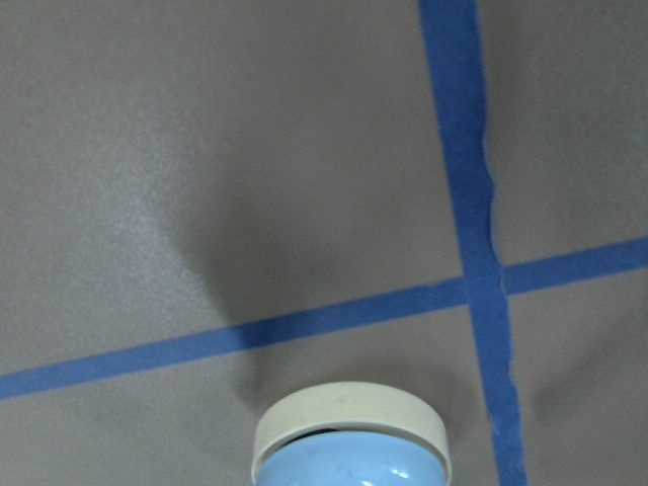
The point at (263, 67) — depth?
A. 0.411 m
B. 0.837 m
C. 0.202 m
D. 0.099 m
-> D.
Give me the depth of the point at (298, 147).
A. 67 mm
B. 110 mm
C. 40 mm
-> B.
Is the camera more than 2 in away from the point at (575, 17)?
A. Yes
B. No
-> A.
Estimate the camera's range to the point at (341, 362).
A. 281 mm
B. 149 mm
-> B.
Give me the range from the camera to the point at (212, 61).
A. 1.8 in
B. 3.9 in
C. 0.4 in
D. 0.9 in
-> B.
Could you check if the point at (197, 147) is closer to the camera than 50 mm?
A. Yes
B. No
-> B.
